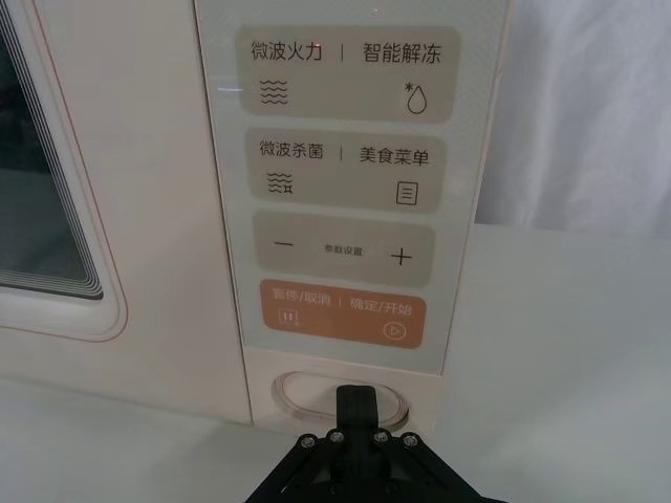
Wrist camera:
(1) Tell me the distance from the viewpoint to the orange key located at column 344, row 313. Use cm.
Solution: It's 14.8 cm away.
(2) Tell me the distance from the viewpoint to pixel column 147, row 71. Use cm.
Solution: It's 11.9 cm away.
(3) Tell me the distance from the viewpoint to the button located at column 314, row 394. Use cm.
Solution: It's 17.3 cm away.
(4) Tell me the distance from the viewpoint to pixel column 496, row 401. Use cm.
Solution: It's 22.5 cm away.
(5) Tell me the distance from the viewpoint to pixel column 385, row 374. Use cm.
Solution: It's 15.9 cm away.
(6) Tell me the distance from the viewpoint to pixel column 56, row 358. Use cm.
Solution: It's 20.2 cm away.
